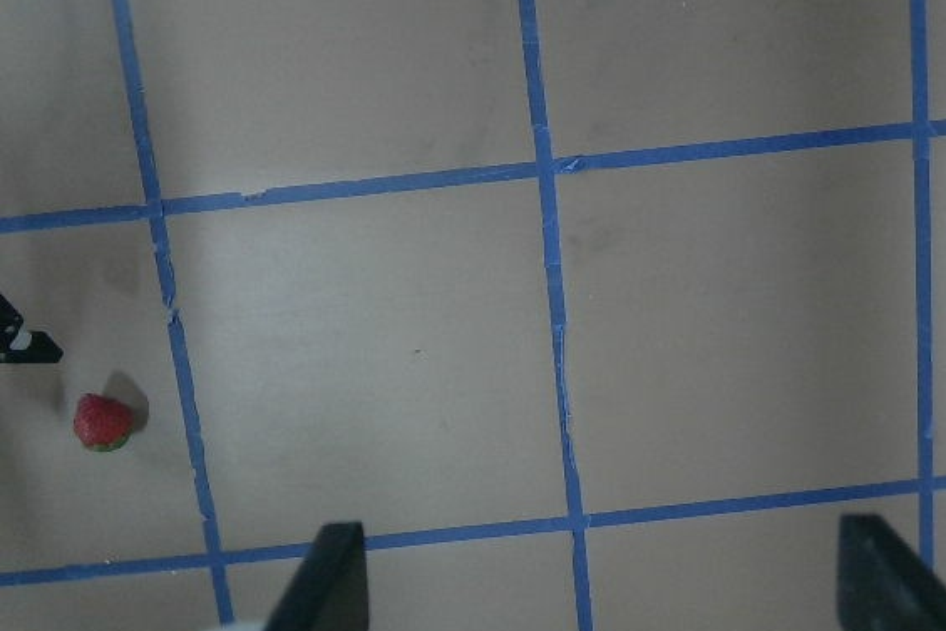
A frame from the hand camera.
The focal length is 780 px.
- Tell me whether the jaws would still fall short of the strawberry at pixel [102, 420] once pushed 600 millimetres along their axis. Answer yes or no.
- no
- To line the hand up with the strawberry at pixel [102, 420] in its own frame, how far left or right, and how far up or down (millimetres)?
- left by 284 millimetres and down by 76 millimetres
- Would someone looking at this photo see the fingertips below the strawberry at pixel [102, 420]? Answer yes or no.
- yes
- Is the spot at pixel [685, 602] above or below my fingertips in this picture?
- below
